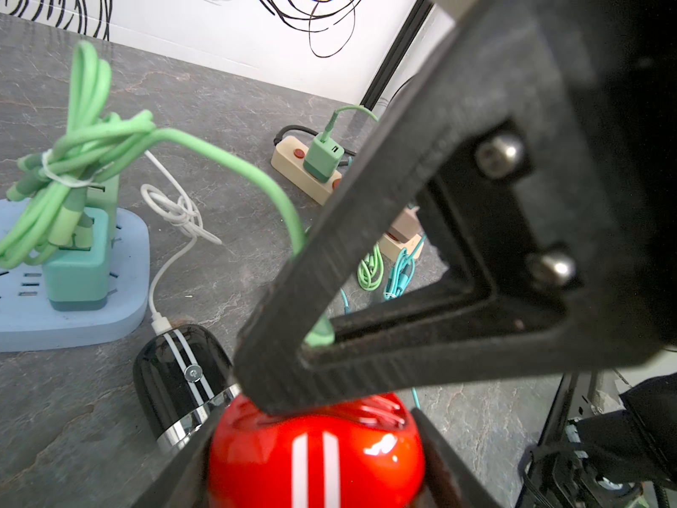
### Checking: how far is the black shaver near (182, 378) from my camera right now? Report lengths in cm.
16.9 centimeters.

### Checking: how far is the green charger near (77, 273) from my camera right now? Report lengths in cm.
14.1 centimeters.

### Checking: how far is the surface at (122, 356) from my camera right now? Report lengths in cm.
18.5 centimeters.

### Checking: how far is the red shaver near (309, 471) from my camera right now? Report lengths in cm.
5.8 centimeters.

### Checking: how far is the surface at (323, 26) from my camera right now? Report lengths in cm.
61.7 centimeters.

### Checking: how far is the surface at (18, 276) from my camera right now? Report lengths in cm.
15.5 centimeters.

### From this vantage point, how far off is the surface at (73, 140)? Report lengths in cm.
10.0 centimeters.

### Need the farther of the surface at (30, 371) and the surface at (238, 460) from the camera.
The surface at (30, 371).

